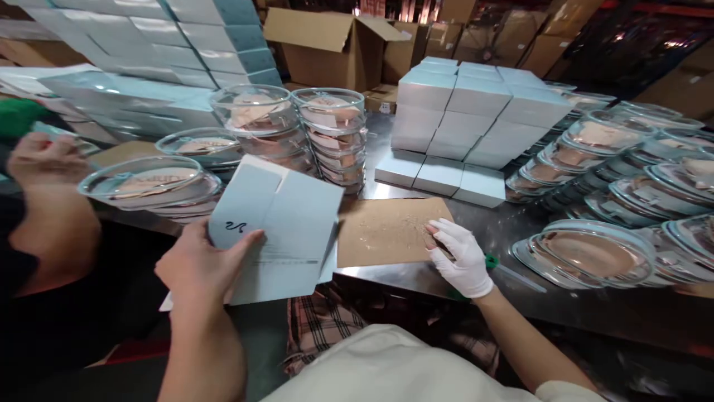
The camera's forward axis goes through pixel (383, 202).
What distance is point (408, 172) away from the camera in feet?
1.87

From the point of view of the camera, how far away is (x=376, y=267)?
41.9cm

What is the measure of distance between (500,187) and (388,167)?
368 mm

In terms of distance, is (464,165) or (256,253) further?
(464,165)

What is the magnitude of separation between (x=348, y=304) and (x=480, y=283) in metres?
0.45

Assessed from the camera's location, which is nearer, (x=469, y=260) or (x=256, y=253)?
(x=469, y=260)

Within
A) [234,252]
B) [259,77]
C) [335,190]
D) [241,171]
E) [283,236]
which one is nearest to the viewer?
[234,252]

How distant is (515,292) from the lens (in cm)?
41.1

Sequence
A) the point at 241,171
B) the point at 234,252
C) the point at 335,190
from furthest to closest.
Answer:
the point at 335,190, the point at 241,171, the point at 234,252

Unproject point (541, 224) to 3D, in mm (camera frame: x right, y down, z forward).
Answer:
(498, 91, 559)

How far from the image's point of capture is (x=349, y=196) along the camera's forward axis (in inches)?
22.68

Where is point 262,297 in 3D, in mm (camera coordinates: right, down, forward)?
(-201, 209, 293)

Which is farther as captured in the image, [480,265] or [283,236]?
[283,236]

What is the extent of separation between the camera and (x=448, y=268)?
0.884 ft

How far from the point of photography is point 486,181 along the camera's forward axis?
0.57 metres

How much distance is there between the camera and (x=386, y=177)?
0.59 m

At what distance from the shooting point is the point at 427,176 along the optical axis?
569 mm

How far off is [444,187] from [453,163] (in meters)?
0.15

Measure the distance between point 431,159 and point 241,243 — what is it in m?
0.61

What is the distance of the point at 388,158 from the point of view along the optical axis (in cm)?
61.9

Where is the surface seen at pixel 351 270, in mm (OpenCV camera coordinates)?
(-73, 210, 410)

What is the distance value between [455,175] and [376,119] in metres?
0.76

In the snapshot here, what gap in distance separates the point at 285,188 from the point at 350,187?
0.844 feet
